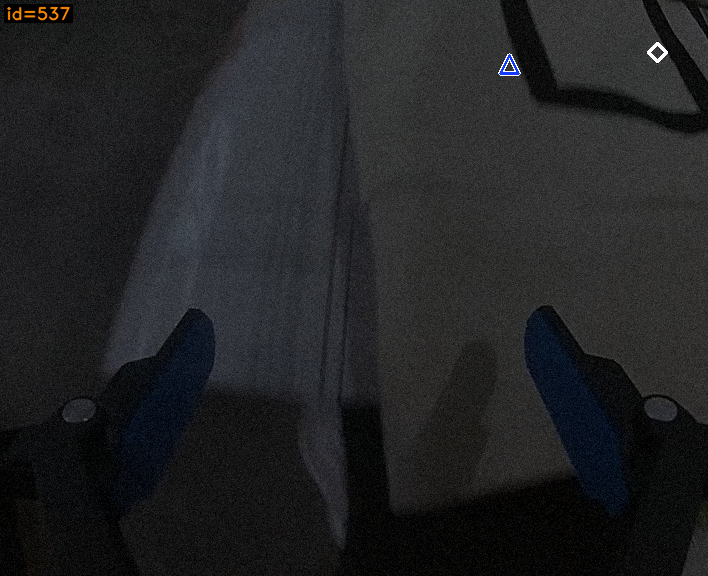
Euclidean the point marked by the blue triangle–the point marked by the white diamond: 4 inches
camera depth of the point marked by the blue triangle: 7 inches
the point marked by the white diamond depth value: 8 inches
